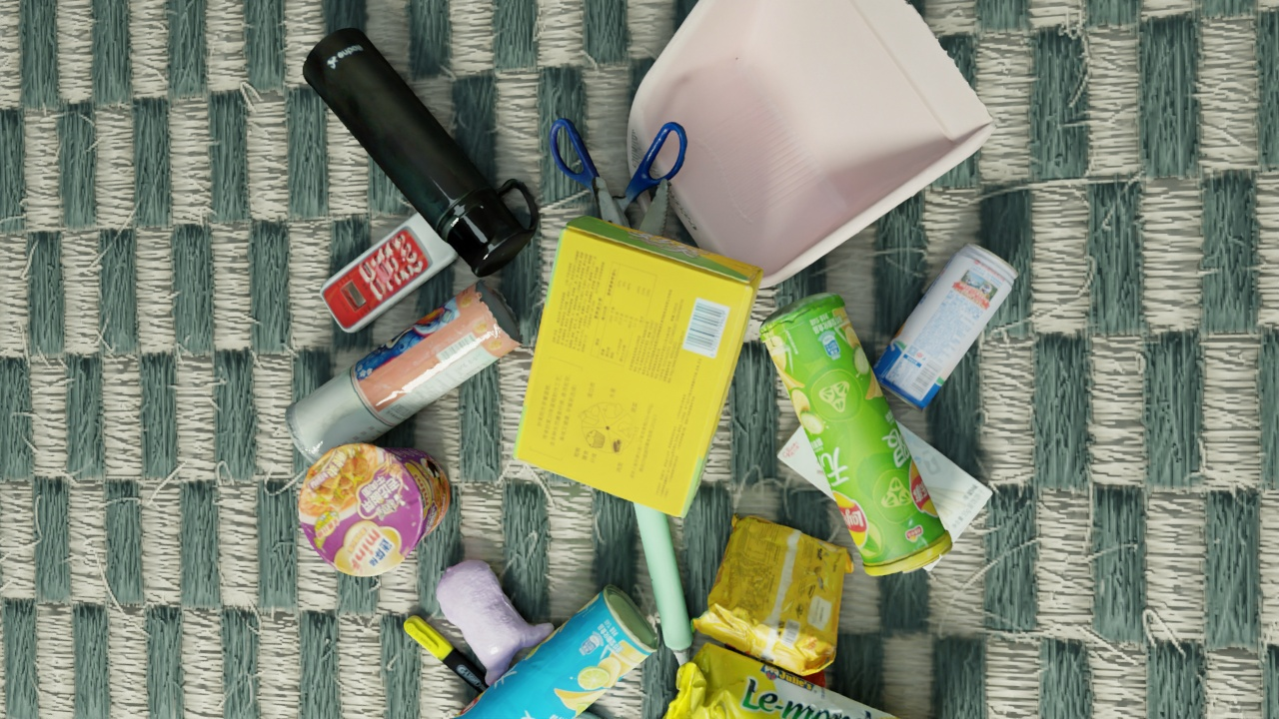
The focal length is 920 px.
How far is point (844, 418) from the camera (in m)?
0.682
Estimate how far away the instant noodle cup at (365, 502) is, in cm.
80.7
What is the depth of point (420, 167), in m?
0.783
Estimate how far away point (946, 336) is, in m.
0.713
